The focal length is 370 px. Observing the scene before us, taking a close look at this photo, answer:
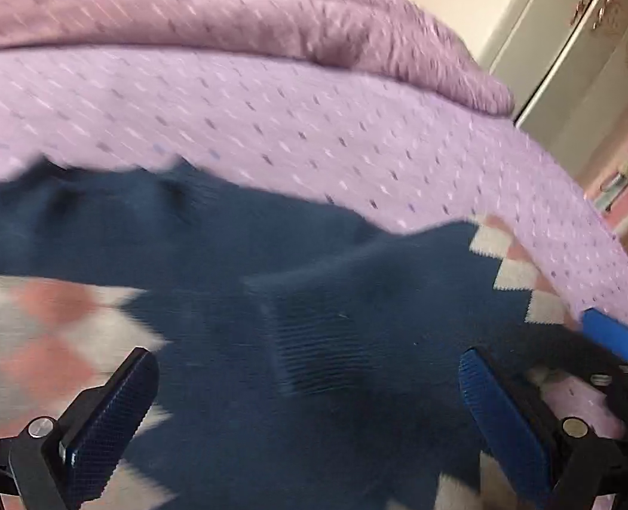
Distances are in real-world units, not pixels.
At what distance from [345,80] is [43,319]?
0.572 metres

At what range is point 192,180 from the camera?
10.79 inches

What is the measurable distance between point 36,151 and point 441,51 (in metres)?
0.805

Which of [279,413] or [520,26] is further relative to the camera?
[520,26]

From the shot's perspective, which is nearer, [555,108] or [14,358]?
[14,358]

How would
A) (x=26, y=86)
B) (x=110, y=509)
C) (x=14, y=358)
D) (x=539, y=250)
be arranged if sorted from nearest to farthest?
(x=110, y=509)
(x=14, y=358)
(x=26, y=86)
(x=539, y=250)

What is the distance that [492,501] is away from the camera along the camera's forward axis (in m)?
0.187

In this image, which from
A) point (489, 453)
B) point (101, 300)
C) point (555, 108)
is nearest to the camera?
point (101, 300)

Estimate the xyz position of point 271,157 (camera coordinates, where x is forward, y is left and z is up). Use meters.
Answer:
(0.356, 0.042, 0.096)

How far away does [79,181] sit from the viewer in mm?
234

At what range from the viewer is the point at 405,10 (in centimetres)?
74.7

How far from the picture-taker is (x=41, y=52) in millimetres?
344

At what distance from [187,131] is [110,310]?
215 mm

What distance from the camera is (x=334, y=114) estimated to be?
0.468 metres

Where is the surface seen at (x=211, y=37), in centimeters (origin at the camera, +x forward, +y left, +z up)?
(46.5, 15.0, 32.1)

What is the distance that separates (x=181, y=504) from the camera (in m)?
0.137

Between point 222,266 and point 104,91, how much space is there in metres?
0.266

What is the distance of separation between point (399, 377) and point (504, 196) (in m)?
0.400

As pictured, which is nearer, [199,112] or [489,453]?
[489,453]

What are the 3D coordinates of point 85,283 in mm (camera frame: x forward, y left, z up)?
(189, 135, -17)

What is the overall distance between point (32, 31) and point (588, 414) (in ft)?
2.718

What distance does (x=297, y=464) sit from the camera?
0.172 meters

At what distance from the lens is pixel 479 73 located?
0.861 meters
